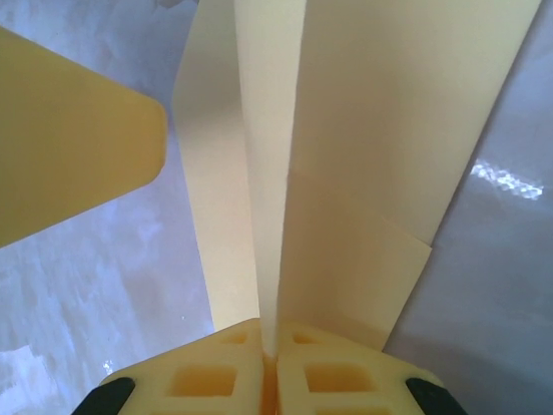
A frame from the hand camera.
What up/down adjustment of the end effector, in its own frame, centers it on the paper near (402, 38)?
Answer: Up by 65 millimetres.
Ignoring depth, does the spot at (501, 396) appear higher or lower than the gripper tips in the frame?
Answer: Lower.
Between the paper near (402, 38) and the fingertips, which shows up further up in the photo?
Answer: The paper near (402, 38).
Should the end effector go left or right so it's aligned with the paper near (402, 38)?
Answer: right
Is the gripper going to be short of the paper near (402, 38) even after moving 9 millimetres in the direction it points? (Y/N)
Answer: Y.
